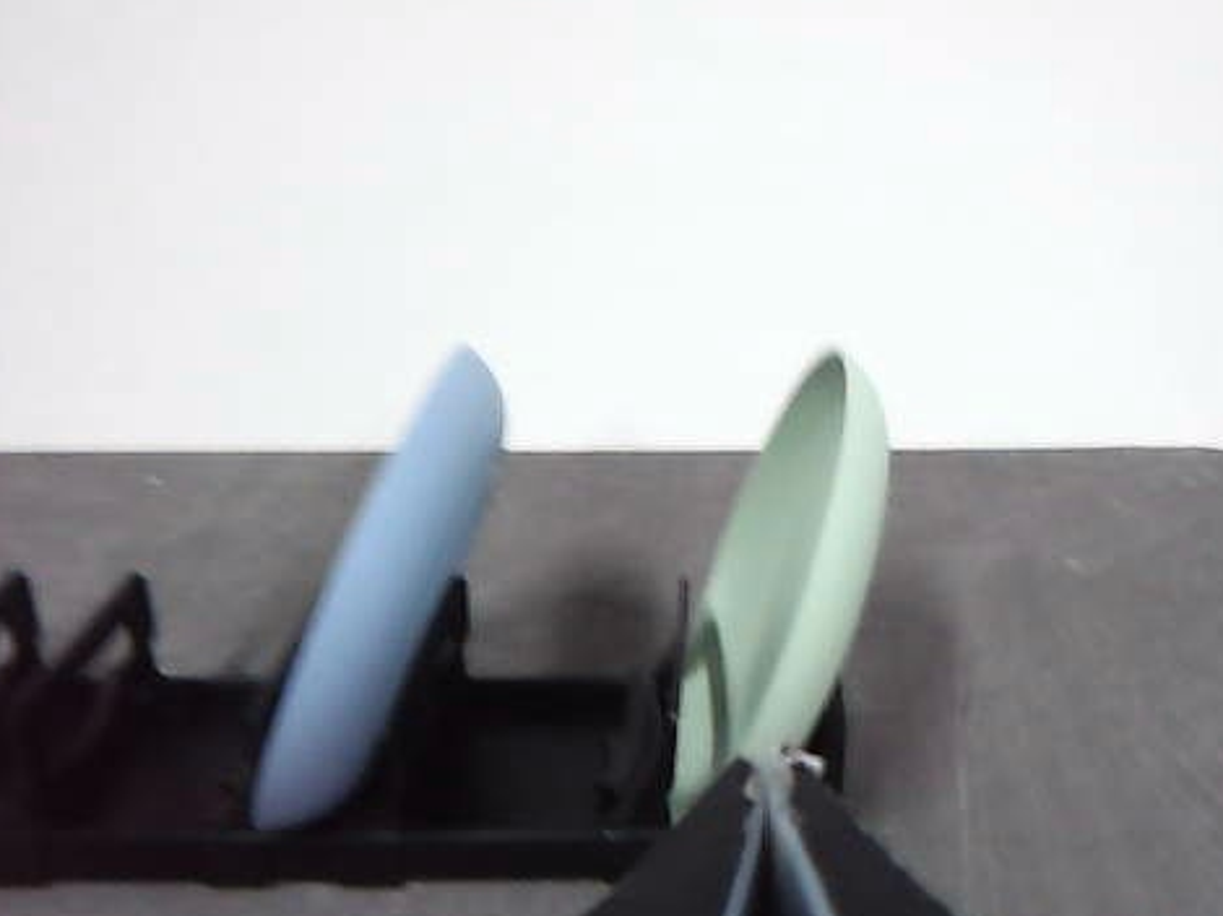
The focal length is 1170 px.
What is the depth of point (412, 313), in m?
0.765
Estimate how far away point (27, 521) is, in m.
0.688
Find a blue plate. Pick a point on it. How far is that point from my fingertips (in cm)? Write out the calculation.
Where the fingertips would meet: at (779, 782), depth ≈ 13.4 cm
Blue plate: at (396, 586), depth ≈ 37.6 cm
Ahead = object depth - fingertip depth = 37.6 - 13.4 = 24.2 cm
Right of the fingertips ≈ -12.3 cm
Down from the fingertips ≈ -1.6 cm
Distance = √(ahead² + right² + down²) = √(24.2² + (-12.3)² + (-1.6)²) = 27.2 cm
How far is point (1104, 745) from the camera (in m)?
0.541
